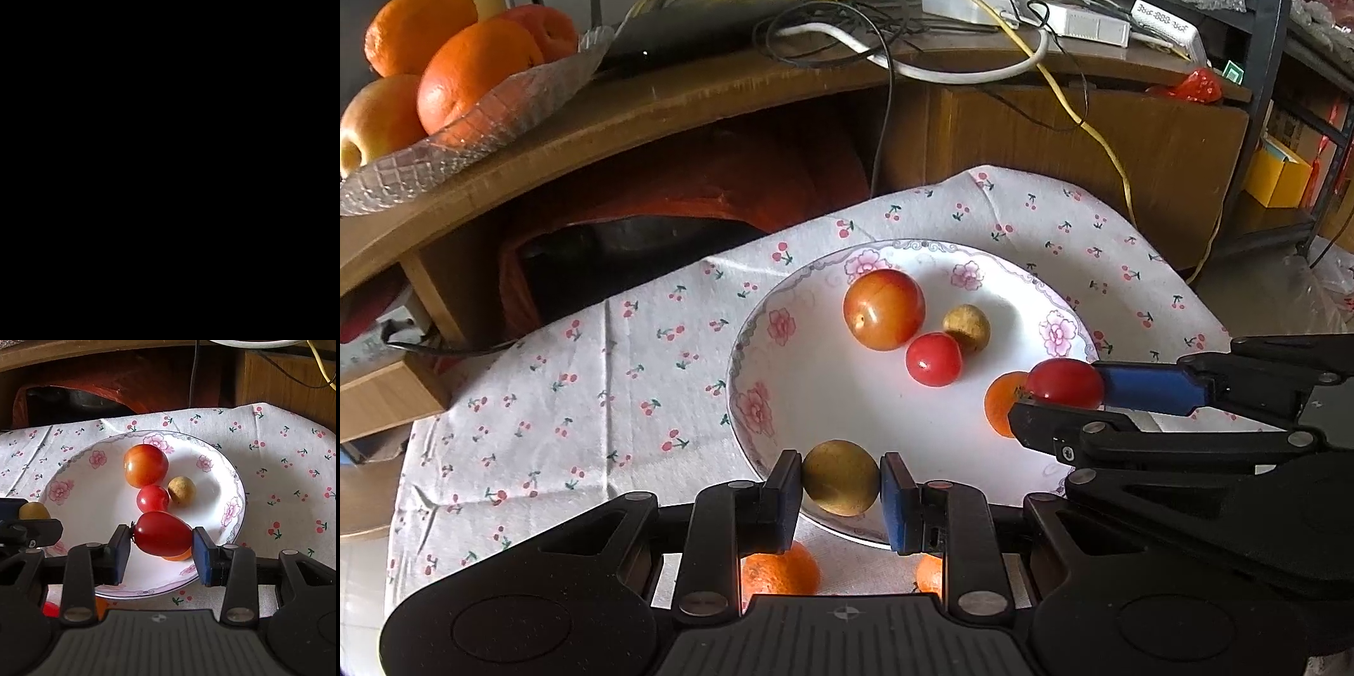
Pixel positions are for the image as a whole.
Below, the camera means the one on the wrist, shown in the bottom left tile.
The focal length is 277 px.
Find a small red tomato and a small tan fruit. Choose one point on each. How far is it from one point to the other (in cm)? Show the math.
Small red tomato: pixel (153, 498), depth ~ 23.5 cm
Small tan fruit: pixel (181, 490), depth ~ 23.6 cm
Difference in the image plane ~ 2.5 cm
Depth difference = 23.6 - 23.5 = 0.1 cm
Straight-line distance = sqrt(difference in the image plane**2 + depth difference**2) = sqrt(2.5**2 + 0.1**2) = 2.5 cm
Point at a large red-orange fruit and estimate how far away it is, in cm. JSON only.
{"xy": [145, 465], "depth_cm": 25.1}
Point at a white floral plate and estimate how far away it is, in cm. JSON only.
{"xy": [83, 478], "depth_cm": 27.8}
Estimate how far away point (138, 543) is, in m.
0.141
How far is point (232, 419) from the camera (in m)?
0.312
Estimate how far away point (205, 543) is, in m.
0.113
